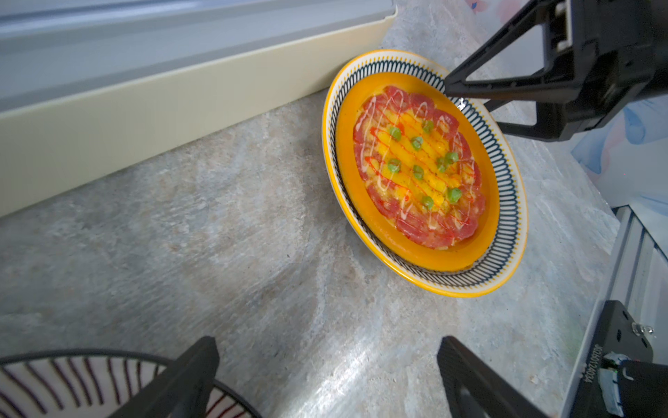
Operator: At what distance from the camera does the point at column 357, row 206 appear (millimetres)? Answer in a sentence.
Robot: The distance between the lens and the point at column 357, row 206 is 161 mm.
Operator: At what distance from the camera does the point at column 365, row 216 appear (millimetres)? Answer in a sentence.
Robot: The distance between the lens and the point at column 365, row 216 is 162 mm.
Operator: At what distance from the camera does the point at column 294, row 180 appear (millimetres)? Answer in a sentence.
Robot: The distance between the lens and the point at column 294, row 180 is 178 mm.
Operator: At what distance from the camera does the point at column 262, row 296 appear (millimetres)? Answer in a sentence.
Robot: The distance between the lens and the point at column 262, row 296 is 146 mm.
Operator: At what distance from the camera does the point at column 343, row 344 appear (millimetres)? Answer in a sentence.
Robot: The distance between the lens and the point at column 343, row 344 is 156 mm.
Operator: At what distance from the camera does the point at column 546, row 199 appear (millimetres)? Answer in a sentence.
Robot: The distance between the lens and the point at column 546, row 199 is 302 mm.
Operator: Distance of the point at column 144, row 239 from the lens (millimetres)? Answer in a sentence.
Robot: The point at column 144, row 239 is at a depth of 133 mm.
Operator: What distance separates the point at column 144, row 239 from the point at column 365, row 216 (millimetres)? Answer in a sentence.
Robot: The real-world distance between the point at column 144, row 239 and the point at column 365, row 216 is approximately 134 mm.
